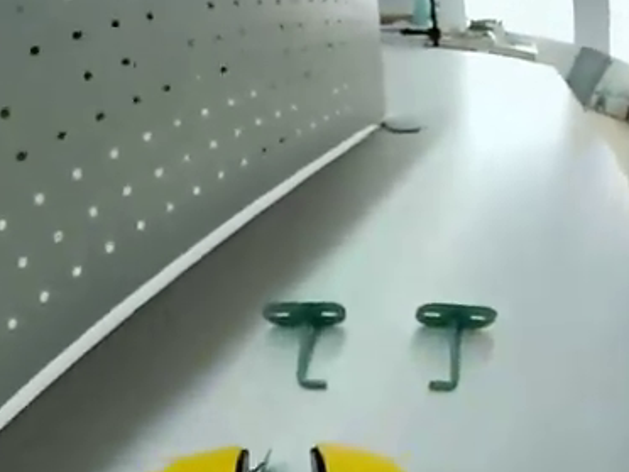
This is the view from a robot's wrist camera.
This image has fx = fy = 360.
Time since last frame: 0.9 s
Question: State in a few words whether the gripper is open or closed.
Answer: The gripper is open.

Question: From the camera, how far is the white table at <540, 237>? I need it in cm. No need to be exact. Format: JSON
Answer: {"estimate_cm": 25}

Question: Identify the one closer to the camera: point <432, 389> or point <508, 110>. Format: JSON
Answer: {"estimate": "point <432, 389>"}

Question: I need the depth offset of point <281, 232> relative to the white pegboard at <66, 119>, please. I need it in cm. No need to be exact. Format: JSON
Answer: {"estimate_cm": 13}

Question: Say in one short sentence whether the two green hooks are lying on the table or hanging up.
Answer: The two green hooks are lying on the table.

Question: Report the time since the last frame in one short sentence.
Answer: The time since the last frame is 0.9 s.

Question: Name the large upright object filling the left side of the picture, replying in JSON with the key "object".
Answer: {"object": "pegboard"}

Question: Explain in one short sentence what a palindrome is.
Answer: A palindrome is a word or phrase that reads the same forwards and backwards.

